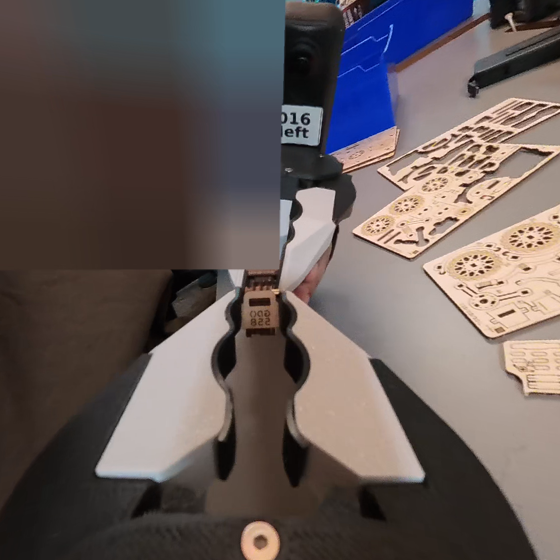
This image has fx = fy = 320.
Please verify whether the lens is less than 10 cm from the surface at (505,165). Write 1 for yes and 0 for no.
0
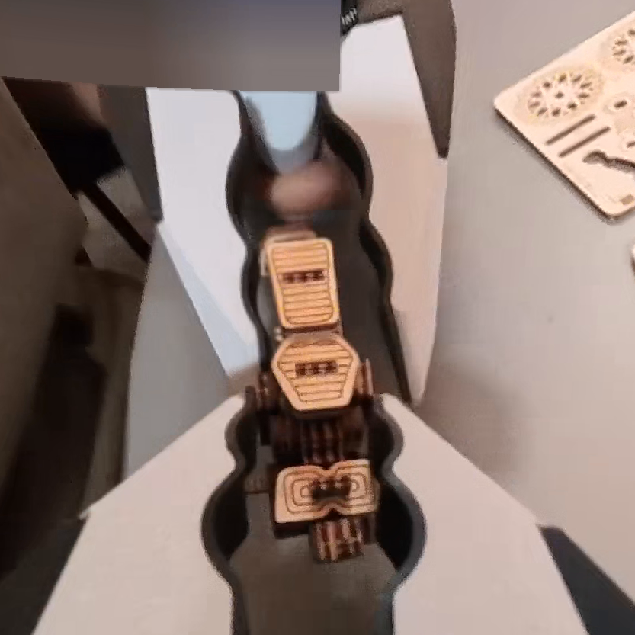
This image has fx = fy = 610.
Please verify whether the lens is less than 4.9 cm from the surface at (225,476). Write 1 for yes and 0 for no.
0
